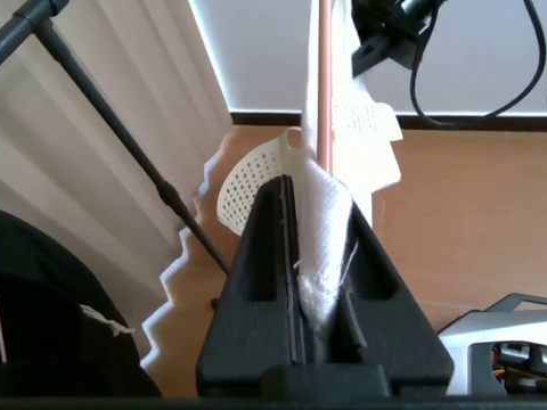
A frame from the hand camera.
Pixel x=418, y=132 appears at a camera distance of 60 inches.
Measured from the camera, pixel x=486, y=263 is 46 inches away.
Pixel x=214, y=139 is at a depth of 63 inches.
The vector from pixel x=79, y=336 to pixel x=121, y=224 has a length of 28 inches.
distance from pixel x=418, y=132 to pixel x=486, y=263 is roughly 24 inches
